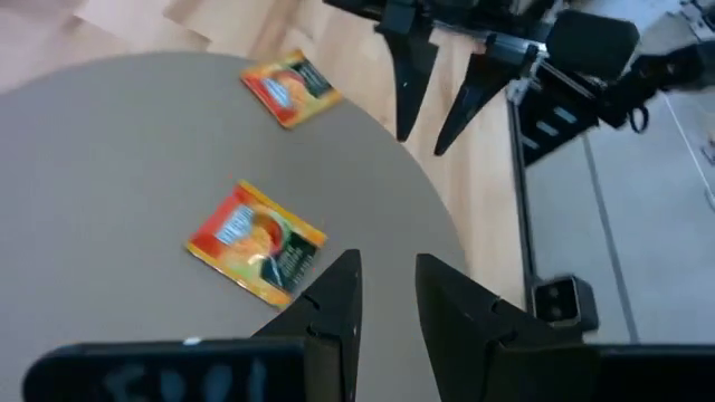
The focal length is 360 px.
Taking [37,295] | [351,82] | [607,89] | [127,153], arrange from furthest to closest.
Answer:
[607,89] > [351,82] > [127,153] > [37,295]

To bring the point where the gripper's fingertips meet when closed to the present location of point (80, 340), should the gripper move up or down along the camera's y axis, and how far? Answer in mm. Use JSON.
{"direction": "down", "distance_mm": 53}

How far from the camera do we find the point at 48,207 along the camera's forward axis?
0.21 metres

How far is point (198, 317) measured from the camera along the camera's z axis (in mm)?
219

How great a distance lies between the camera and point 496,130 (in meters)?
0.48

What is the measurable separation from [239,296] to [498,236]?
275mm

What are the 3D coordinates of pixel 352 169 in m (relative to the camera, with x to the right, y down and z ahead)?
(-0.007, -0.032, 0.330)

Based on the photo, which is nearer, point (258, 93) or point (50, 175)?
point (50, 175)

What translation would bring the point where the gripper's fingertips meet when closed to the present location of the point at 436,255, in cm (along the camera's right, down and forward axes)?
(5.9, 2.8, 22.3)

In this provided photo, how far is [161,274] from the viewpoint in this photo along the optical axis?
8.67 inches

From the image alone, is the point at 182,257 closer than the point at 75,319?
No

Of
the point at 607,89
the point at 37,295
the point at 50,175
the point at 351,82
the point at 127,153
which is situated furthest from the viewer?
the point at 607,89

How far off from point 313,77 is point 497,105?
29.2 centimetres

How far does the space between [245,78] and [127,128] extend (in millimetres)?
105

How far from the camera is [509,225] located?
406 mm

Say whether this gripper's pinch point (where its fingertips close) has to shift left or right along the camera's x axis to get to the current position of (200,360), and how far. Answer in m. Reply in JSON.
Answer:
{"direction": "left", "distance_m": 0.026}

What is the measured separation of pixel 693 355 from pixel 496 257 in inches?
13.88

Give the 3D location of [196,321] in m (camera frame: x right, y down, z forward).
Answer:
(-0.100, 0.071, 0.218)

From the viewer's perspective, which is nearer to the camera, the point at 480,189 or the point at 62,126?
the point at 62,126

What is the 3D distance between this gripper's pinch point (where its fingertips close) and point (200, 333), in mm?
161

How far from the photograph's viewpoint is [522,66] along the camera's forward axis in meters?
0.21

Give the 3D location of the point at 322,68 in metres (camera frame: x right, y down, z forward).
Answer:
(-0.040, -0.140, 0.373)

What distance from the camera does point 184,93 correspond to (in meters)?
0.28

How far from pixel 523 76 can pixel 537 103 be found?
1.463ft

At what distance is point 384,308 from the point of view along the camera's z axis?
283 mm

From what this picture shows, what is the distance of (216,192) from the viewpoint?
0.852ft

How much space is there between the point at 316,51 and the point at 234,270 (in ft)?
0.82
